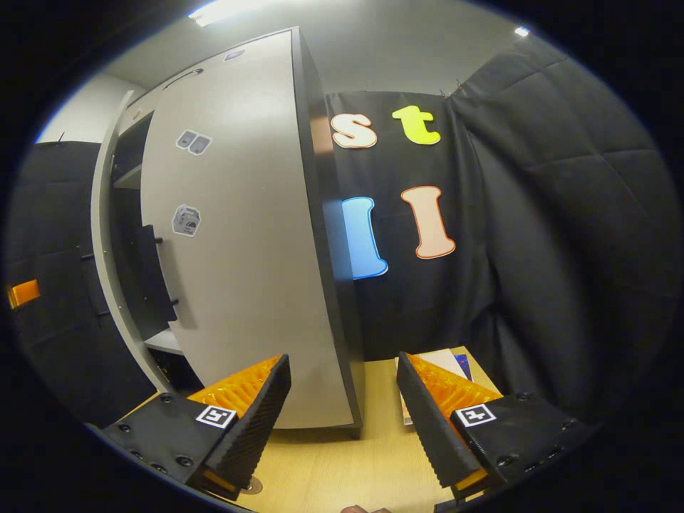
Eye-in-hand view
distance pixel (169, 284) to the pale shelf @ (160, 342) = 285 mm.
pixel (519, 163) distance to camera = 560 mm.
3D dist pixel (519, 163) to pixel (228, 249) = 905 mm.
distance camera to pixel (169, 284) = 271 mm.
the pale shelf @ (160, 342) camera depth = 385 mm.
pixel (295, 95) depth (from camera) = 249 mm.
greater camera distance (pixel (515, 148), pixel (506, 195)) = Pixel (506, 195).
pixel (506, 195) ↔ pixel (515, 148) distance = 217 mm.
